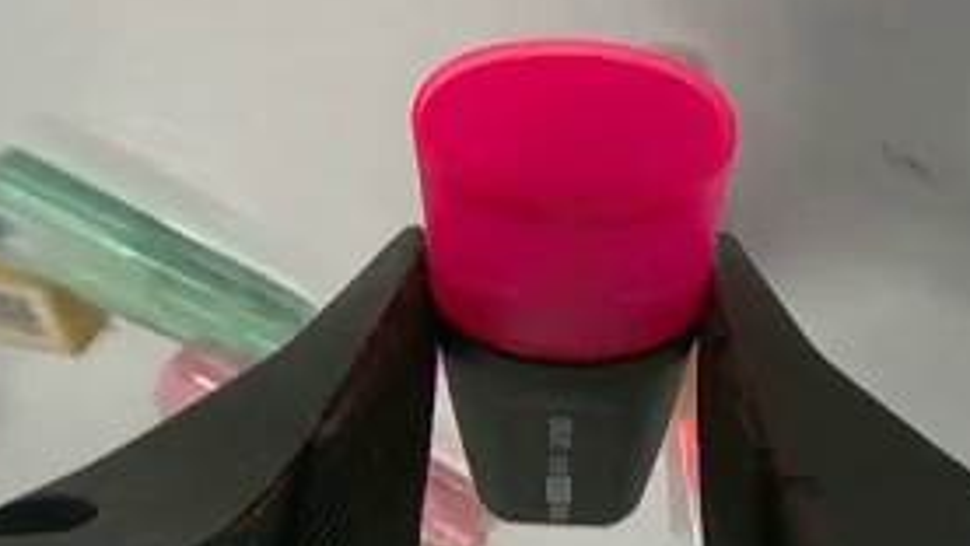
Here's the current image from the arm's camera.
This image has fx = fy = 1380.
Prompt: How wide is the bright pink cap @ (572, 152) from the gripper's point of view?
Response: 2.7cm

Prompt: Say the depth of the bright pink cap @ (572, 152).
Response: 11.9cm

